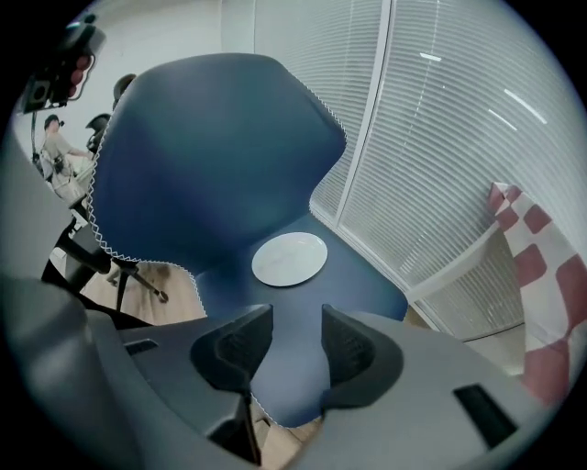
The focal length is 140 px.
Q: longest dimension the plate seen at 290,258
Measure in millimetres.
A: 179 mm
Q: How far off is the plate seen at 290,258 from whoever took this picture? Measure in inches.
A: 12.6 in
